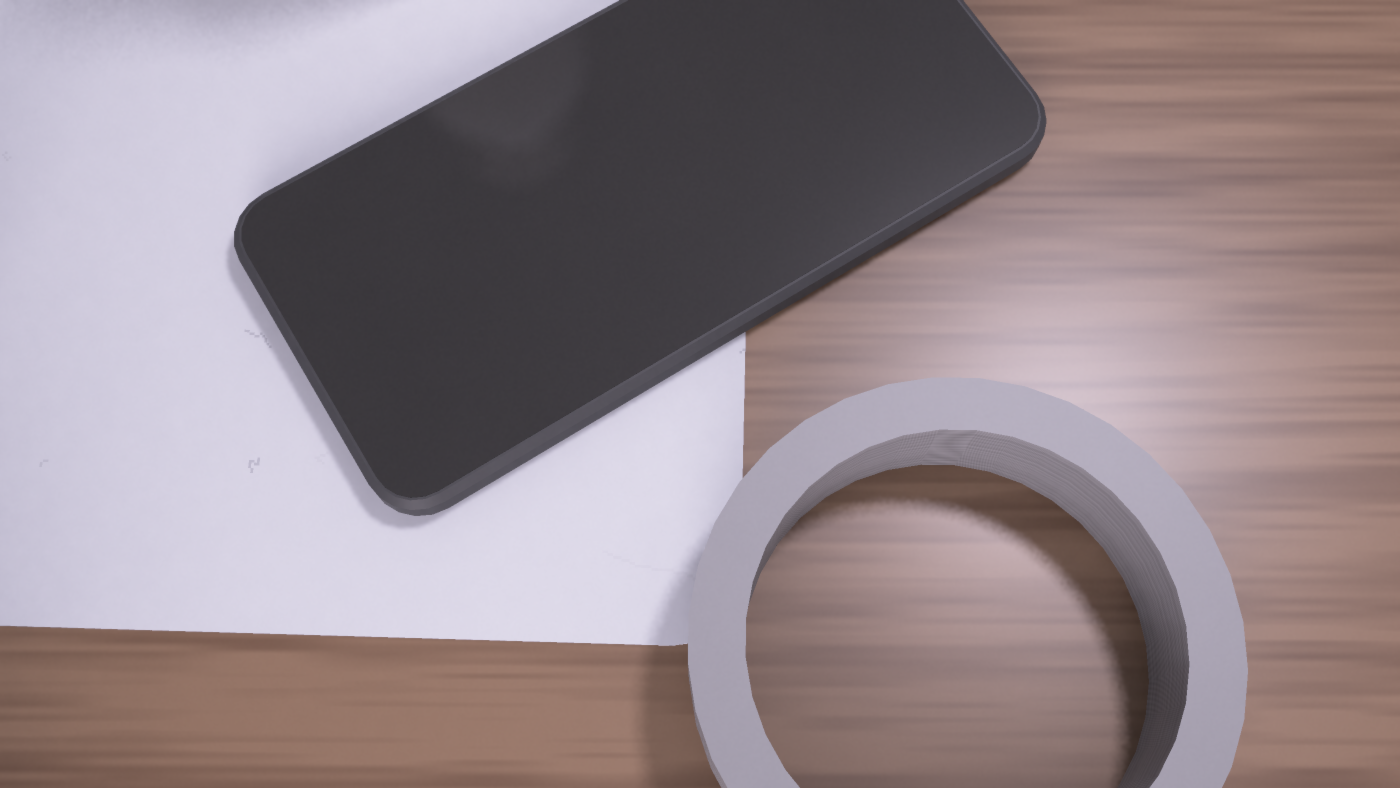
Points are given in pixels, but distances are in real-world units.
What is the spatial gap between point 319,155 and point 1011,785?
18.6 cm

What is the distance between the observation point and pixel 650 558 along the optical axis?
0.927 feet

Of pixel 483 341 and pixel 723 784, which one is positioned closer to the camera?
pixel 723 784

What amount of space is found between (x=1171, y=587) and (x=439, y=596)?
0.134 m

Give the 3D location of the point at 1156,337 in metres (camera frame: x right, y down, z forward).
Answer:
(0.092, -0.011, 0.297)

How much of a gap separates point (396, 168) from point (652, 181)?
5.2 cm

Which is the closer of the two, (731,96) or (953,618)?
(953,618)

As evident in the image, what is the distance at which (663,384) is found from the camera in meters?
0.293

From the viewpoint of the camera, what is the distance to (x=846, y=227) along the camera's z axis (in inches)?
11.60

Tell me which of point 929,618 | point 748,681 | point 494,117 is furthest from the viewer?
point 494,117

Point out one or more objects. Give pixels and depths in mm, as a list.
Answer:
- phone [616,216]: 295 mm

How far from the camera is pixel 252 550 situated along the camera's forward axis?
0.929ft

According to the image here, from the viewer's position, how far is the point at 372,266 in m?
0.292

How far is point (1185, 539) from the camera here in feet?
0.850

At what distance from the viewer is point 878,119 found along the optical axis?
11.89 inches

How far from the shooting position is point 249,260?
293mm

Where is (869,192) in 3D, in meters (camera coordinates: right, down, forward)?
(0.034, -0.040, 0.297)

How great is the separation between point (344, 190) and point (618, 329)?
6.3 cm
